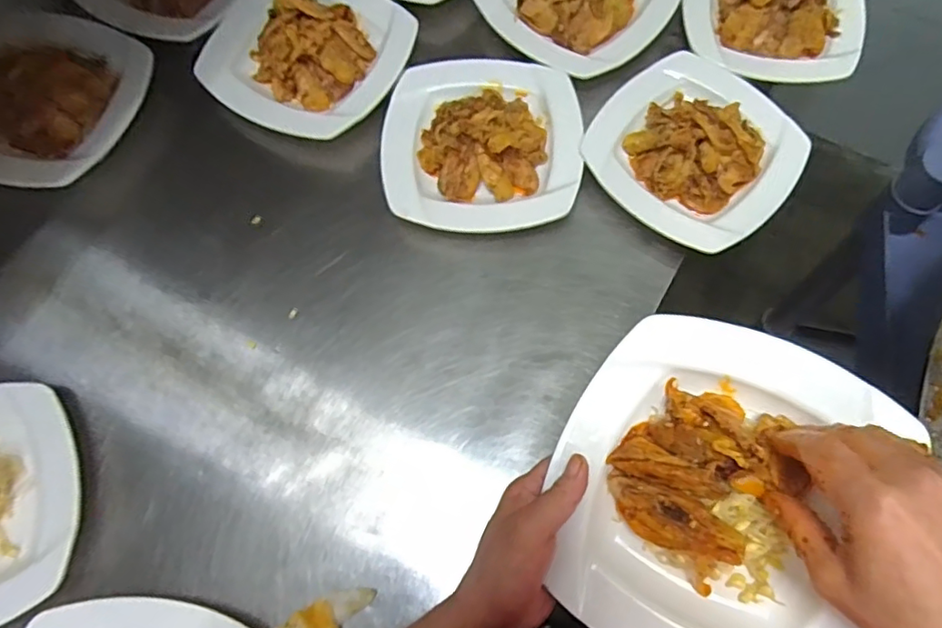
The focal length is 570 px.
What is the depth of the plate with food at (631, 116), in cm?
59.2
